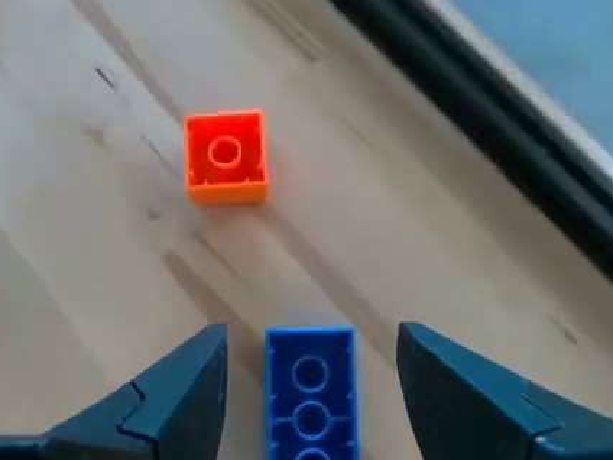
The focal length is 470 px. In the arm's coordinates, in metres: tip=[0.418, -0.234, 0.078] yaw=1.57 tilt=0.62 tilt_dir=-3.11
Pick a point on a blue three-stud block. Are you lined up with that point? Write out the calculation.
Blue three-stud block: at (310, 420)
Going straight down, the gripper lands at: (306, 358)
Error right in the picture ≈ 0.001 m
Error up in the picture ≈ -0.021 m
Picture right, in the arm's axes = (cos(yaw), sin(yaw)) = (cos(1.57), sin(1.57)) = (0.001, 1.000)
Picture up, in the arm's axes = (-sin(yaw), cos(yaw)) = (-1.000, 0.001)
Move = error right × picture right + error up × picture up = 0.001 × (0.001, 1.000) + (-0.021) × (-1.000, 0.001) = (0.021, 0.001) m
Goal = tip + move = (0.418, -0.234) + (0.021, 0.001) = (0.439, -0.233) m
Distance to move = √(0.021² + 0.001²) = 0.021 m
Lined up (within 0.02 m)? 0.021 ≥ 0.02, so no
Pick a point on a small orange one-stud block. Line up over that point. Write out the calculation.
Small orange one-stud block: at (223, 154)
Going straight down, the gripper lands at: (306, 358)
Error right in the picture ≈ -0.032 m
Error up in the picture ≈ 0.080 m
Picture right, in the arm's axes = (cos(yaw), sin(yaw)) = (cos(1.57), sin(1.57)) = (0.001, 1.000)
Picture up, in the arm's axes = (-sin(yaw), cos(yaw)) = (-1.000, 0.001)
Move = error right × picture right + error up × picture up = -0.032 × (0.001, 1.000) + 0.080 × (-1.000, 0.001) = (-0.080, -0.032) m
Goal = tip + move = (0.418, -0.234) + (-0.080, -0.032) = (0.338, -0.266) m
Distance to move = √((-0.080)² + (-0.032)²) = 0.086 m
Lined up to begin with (within 0.02 m)? 0.086 ≥ 0.02, so no
